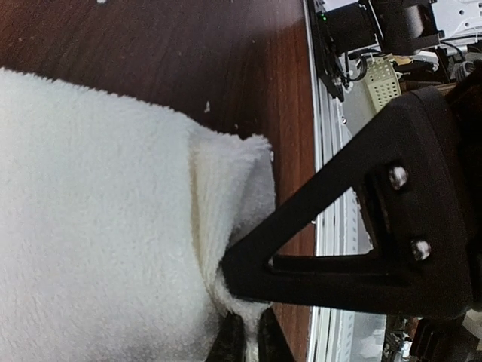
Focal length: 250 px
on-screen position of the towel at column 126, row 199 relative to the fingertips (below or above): above
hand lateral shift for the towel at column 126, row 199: 3.6cm to the left
